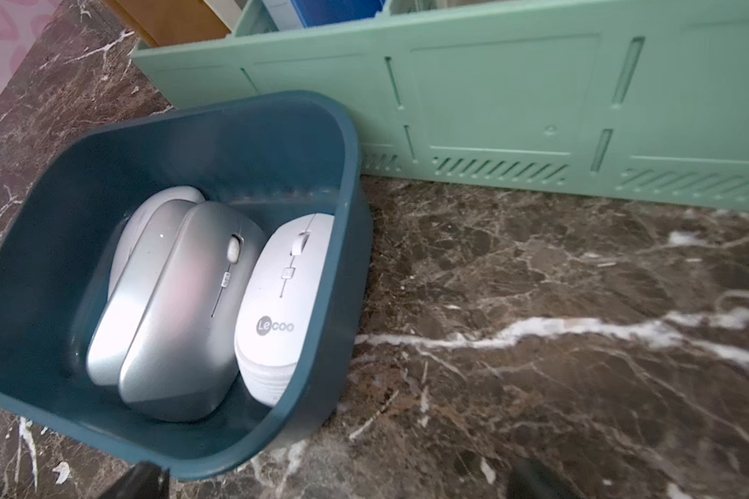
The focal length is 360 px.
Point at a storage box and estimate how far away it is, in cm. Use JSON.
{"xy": [268, 154], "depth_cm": 21.6}
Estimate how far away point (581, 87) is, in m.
0.127
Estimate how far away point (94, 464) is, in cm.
22.6
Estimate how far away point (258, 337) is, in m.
0.172
